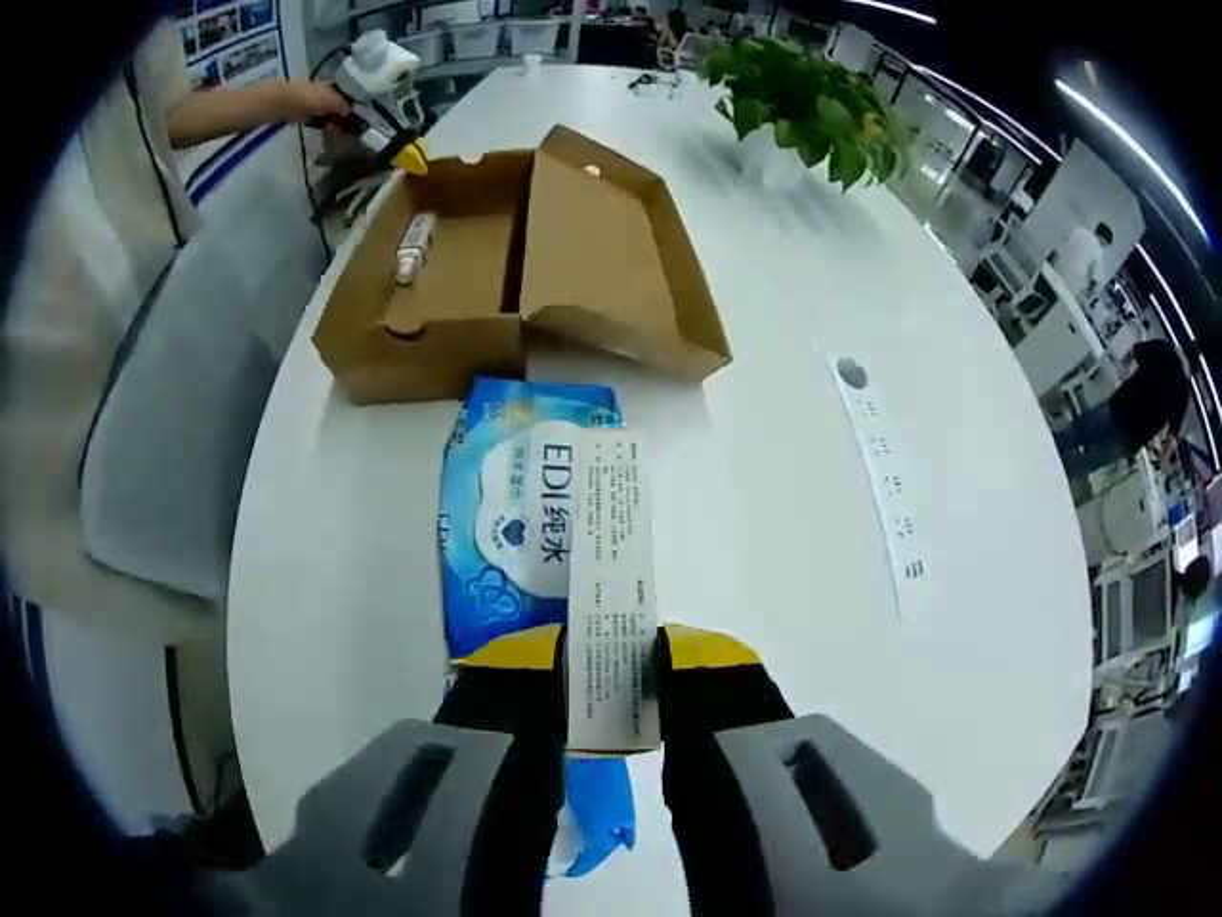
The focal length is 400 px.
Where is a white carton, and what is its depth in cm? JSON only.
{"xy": [613, 610], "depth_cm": 11.6}
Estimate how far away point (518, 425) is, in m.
0.256
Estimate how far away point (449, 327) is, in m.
0.232
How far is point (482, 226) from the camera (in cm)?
41.0
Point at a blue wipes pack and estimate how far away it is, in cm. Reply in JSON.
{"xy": [506, 516], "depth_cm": 22.8}
